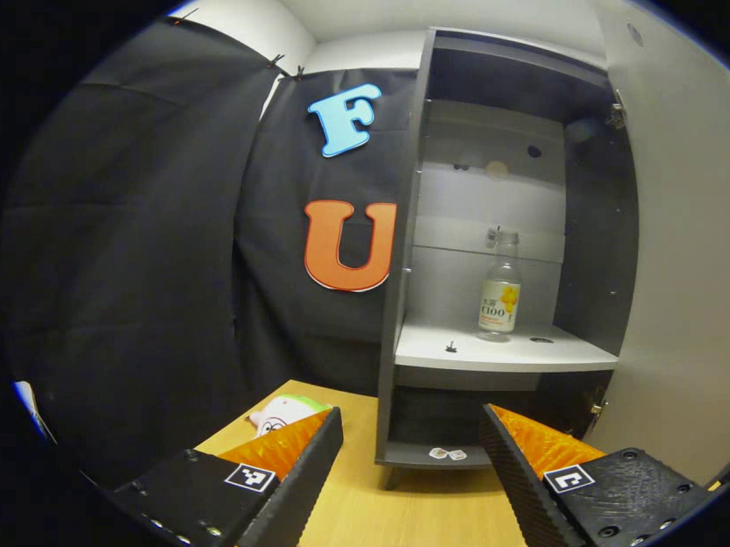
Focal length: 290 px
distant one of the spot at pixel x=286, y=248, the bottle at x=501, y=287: the spot at pixel x=286, y=248
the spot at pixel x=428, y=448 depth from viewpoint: 35.6 cm
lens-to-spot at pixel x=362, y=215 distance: 85.3 cm
